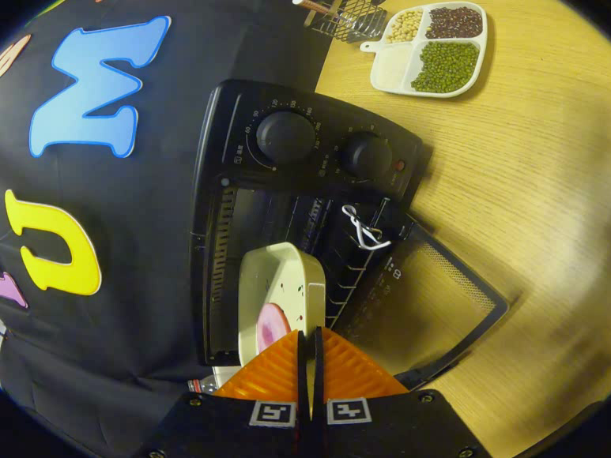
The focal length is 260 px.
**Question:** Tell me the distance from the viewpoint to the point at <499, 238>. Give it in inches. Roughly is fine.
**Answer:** 6 in.

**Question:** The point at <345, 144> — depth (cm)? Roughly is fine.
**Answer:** 16 cm.

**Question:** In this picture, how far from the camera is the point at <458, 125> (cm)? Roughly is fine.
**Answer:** 17 cm.

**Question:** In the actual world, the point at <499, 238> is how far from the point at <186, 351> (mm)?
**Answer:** 923 mm.

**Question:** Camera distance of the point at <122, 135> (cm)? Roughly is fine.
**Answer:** 34 cm.

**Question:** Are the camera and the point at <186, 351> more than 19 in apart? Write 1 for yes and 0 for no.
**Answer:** 1

